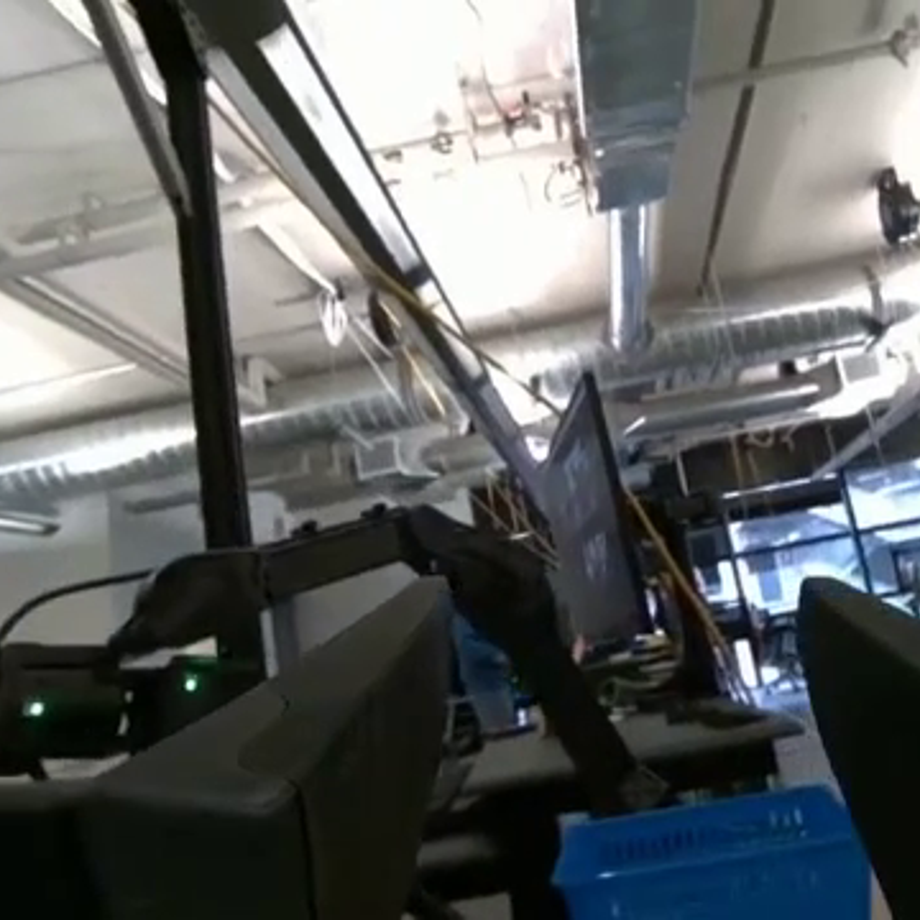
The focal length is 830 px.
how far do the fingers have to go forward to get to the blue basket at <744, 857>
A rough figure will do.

201 millimeters

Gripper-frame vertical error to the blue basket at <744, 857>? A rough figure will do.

down: 251 millimeters

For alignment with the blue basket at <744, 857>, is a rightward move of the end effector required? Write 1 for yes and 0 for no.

1

